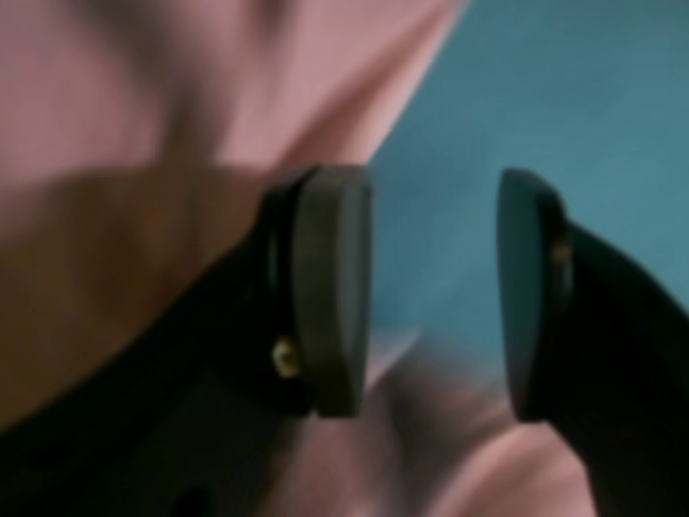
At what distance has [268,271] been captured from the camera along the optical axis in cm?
8.8

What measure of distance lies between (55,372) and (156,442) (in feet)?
0.379

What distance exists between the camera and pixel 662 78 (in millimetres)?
150

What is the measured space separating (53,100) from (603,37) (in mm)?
142

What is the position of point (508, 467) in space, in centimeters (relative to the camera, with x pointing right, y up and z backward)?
(4.8, -6.1, -16.5)

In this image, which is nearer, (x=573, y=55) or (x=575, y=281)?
(x=575, y=281)

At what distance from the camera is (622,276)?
0.079m

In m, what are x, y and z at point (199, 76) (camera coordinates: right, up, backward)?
(-0.036, 0.046, -0.152)

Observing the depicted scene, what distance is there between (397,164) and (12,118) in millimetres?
96

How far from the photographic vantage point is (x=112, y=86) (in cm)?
15.3

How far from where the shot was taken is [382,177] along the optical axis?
0.516ft

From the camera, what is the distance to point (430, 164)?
0.157m

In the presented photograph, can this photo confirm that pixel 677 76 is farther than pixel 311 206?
Yes

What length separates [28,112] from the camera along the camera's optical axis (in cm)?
15.5

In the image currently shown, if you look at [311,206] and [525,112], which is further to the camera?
[525,112]

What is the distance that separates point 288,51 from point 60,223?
7.3 centimetres

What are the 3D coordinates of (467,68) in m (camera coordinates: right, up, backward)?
(0.033, 0.051, -0.151)

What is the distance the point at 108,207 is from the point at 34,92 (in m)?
0.032

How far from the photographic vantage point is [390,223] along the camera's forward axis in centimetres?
16.0

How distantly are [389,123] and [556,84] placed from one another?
1.85 inches

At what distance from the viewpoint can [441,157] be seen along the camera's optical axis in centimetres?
15.6
